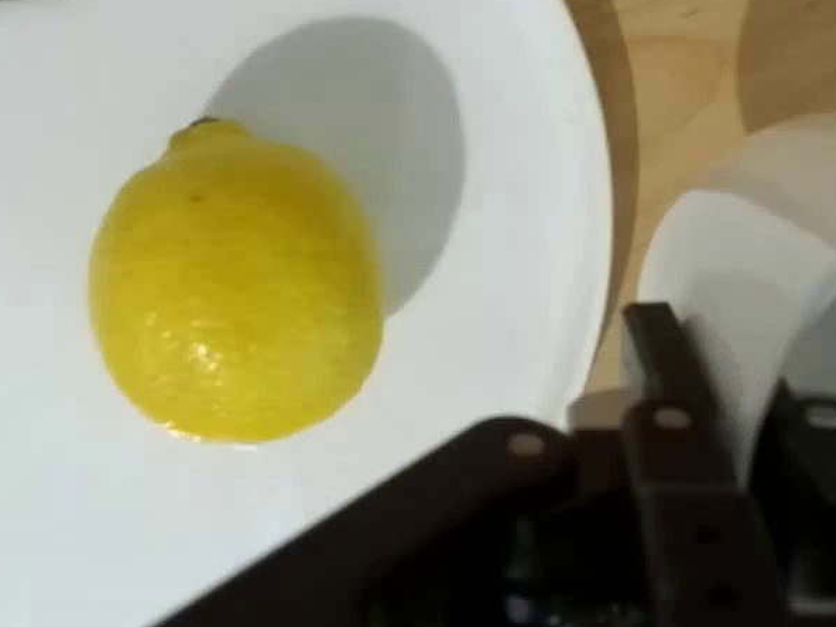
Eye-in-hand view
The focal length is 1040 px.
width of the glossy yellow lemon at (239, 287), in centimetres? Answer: ~6.7cm.
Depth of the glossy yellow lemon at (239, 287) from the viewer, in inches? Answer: ~8.6in.
